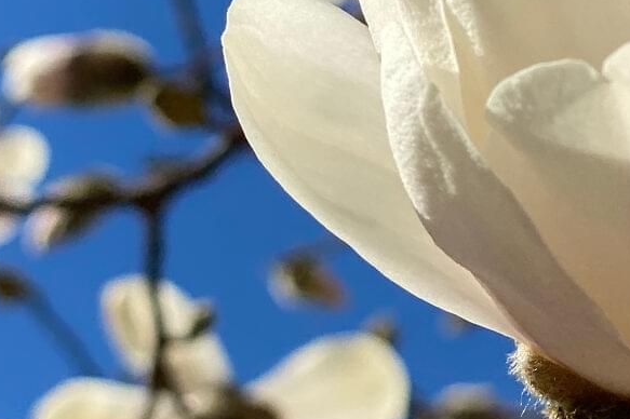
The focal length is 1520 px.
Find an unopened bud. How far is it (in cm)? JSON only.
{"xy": [77, 69], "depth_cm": 30.3}
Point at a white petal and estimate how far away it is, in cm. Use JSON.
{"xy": [500, 238], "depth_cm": 10.3}
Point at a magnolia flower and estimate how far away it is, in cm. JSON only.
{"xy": [575, 116], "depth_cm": 10.1}
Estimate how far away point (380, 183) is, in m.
0.117
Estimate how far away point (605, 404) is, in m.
0.114
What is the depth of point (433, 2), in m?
0.106
